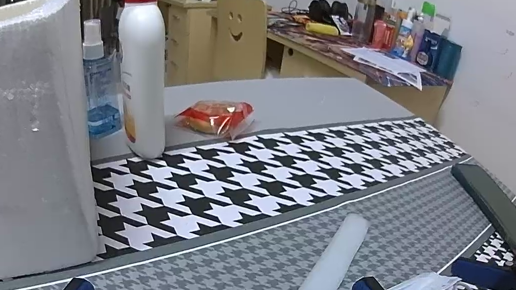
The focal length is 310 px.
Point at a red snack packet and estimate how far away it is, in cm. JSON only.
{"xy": [213, 117], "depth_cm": 32.8}
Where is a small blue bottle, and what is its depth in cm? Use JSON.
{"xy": [101, 79], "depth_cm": 28.8}
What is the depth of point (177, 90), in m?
0.428
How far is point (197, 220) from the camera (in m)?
0.240
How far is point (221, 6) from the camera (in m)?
1.102
